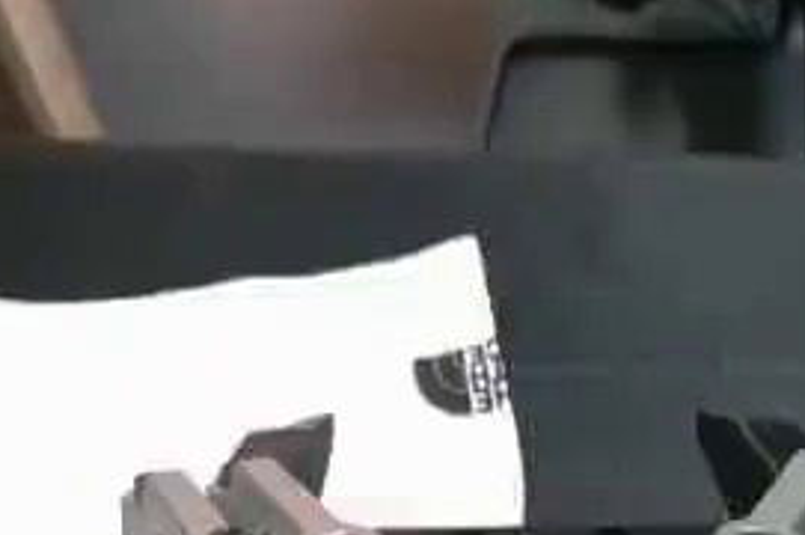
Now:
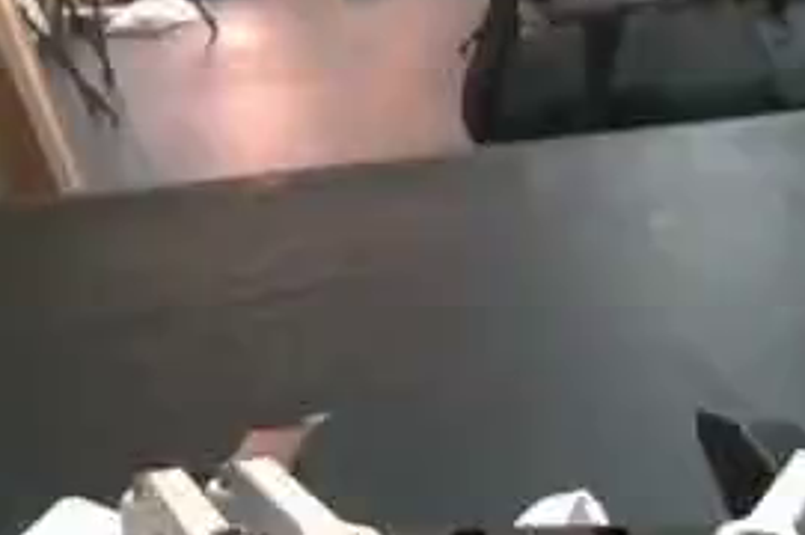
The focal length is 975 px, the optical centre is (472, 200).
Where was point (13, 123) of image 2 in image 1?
out of view
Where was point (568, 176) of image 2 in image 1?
[689, 265]
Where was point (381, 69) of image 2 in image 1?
out of view
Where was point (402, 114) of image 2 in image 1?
out of view
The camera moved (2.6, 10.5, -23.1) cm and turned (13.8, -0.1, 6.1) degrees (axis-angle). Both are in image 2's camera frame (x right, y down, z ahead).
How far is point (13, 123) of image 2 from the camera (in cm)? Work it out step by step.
Match in image 1: out of view, so can't triangulate
Estimated depth ≈ 122.3 cm
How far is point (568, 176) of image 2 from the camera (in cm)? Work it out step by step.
Match in image 1: (689, 265)
Lens distortion: small
With the camera's turn undone = (689, 265) rotated by (-13.8, 0.1, -6.1) degrees = (719, 484)
Parallax in y = 484 - 176 = 308 px
Pixels from centre = 484 - 200 = 284 px
Depth = (focal length × move down - pixels from centre × move ahead) / parallax = (975 × 10.5 - 284 × (-23.1)) / 308 = (10237.5 - (-6560.4)) / 308 = 16797.9 / 308 = 54.5 cm
